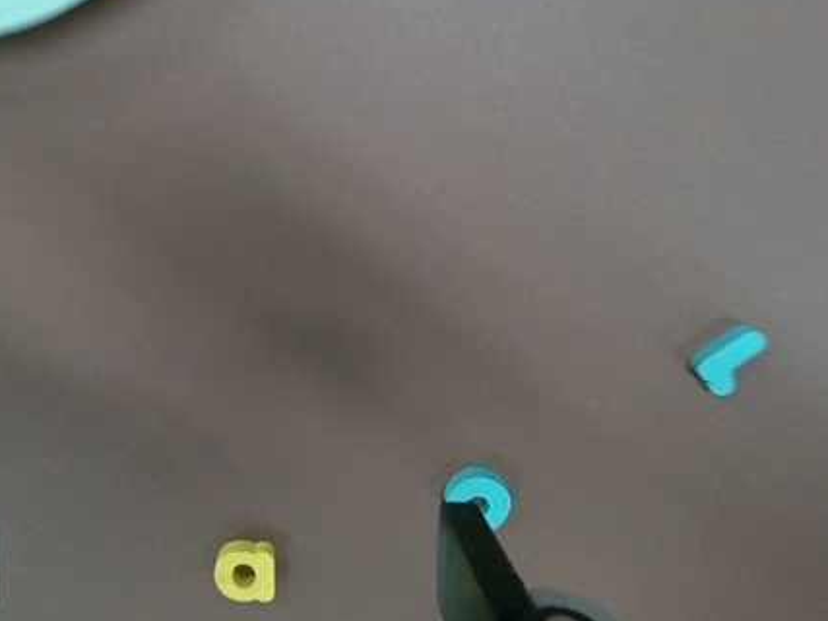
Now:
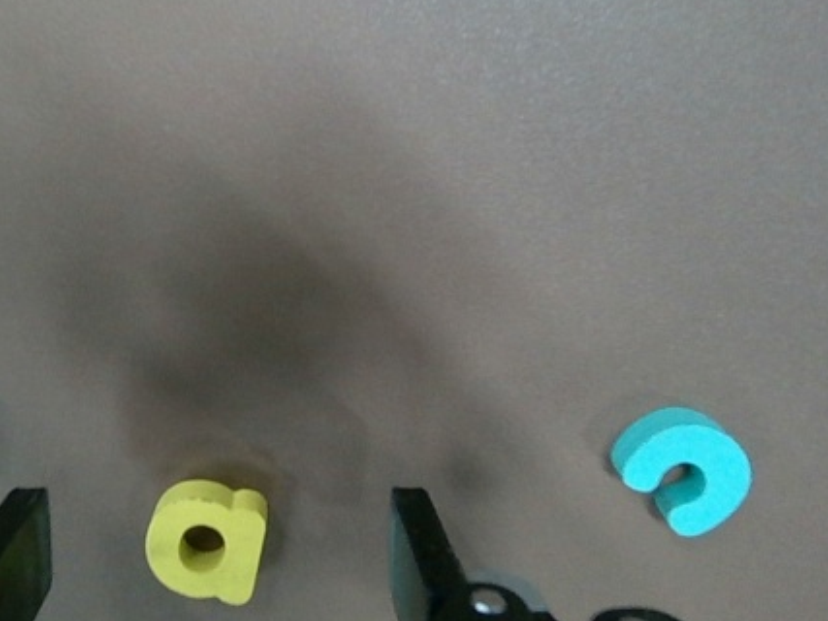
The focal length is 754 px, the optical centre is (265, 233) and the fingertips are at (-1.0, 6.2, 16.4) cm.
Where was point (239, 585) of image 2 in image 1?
[266, 591]
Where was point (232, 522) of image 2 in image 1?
[256, 560]
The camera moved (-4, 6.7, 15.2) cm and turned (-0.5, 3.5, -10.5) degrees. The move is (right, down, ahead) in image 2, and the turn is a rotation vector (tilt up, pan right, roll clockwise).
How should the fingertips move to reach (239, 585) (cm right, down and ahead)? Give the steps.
Match in image 1: (266, 591)
Lens distortion: small
Corrected for the turn = (266, 591) rotated by (0.5, -3.5, 10.5) degrees = (155, 575)
Disparity in x = 155 - 239 = -84 px
Pixels from centre = 155 - 265 = -110 px
Depth = (focal length * move right - pixels from centre * move ahead) / disparity = (754 * (-4) - (-110) * 15.2) / (-84) = (-3016 - (-1672)) / (-84) = -1344 / (-84) = 16.0 cm
Right of the camera = (x - centre x) * depth / focal length = (239 - 265) * 16.0 / 754 = -0.6 cm
Down from the camera = (y - centre y) * depth / focal length = (585 - 233) * 16.0 / 754 = 7.5 cm
Offset = (right, down, depth) - fingertips = (-0.6, 7.5, 16.0) - (-1.0, 6.2, 16.4) = (0.4, 1.3, -0.4) cm
Would the fingertips close on that exact spot? maybe
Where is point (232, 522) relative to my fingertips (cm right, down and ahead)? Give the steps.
Match in image 1: (256, 560)
Lens distortion: small
Corrected for the turn = (256, 560) rotated by (0.5, -3.5, 10.5) degrees = (151, 543)
Disparity in x = 151 - 232 = -81 px
Pixels from centre = 151 - 265 = -114 px
Depth = (focal length * move right - pixels from centre * move ahead) / disparity = (754 * (-4) - (-114) * 15.2) / (-81) = (-3016 - (-1732.8)) / (-81) = -1283.2 / (-81) = 15.8 cm
Right of the camera = (x - centre x) * depth / focal length = (232 - 265) * 15.8 / 754 = -0.7 cm
Down from the camera = (y - centre y) * depth / focal length = (522 - 233) * 15.8 / 754 = 6.1 cm
Offset = (right, down, depth) - fingertips = (-0.7, 6.1, 15.8) - (-1.0, 6.2, 16.4) = (0.3, -0.1, -0.6) cm
Would the fingertips close on that exact spot? yes
